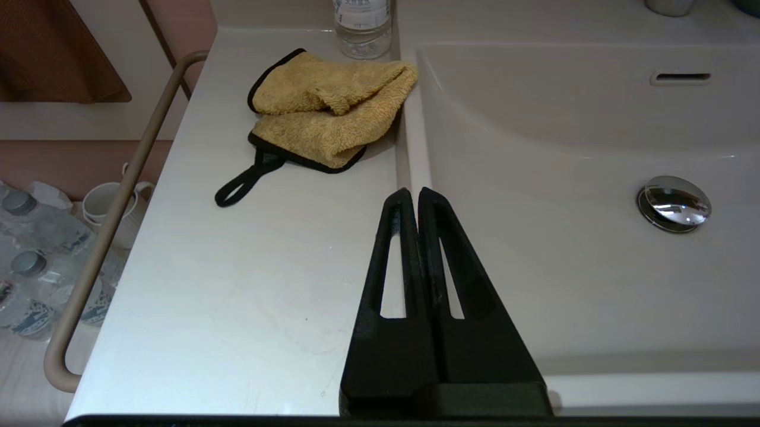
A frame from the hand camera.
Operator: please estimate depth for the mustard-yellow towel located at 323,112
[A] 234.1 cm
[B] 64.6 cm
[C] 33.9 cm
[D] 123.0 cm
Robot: [C]
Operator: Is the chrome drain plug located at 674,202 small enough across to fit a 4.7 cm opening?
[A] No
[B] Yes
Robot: [A]
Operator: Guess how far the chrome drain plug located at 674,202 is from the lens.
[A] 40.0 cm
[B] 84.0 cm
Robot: [A]
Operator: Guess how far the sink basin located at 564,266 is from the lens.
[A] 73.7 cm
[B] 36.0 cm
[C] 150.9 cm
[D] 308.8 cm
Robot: [B]
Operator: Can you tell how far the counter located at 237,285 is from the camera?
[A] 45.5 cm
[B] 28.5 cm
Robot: [B]
